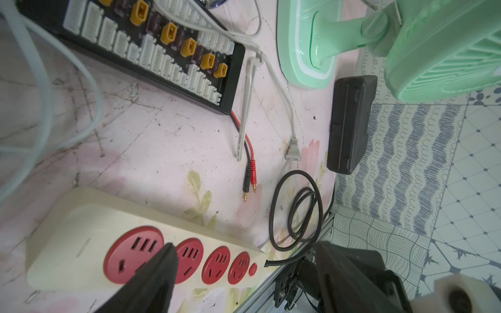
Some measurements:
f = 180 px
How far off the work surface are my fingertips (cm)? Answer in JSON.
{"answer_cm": 10.2}
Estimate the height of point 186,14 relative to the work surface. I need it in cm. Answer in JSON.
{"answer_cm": 1.6}
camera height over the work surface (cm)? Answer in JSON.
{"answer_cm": 15.4}
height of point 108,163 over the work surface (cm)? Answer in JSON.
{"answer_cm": 0.0}
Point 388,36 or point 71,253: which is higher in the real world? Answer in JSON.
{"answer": "point 388,36"}
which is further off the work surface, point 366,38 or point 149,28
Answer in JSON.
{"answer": "point 366,38"}
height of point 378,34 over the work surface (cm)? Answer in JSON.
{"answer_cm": 10.6}
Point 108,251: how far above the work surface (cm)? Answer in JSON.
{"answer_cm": 3.0}
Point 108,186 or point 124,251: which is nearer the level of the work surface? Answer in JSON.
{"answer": "point 108,186"}
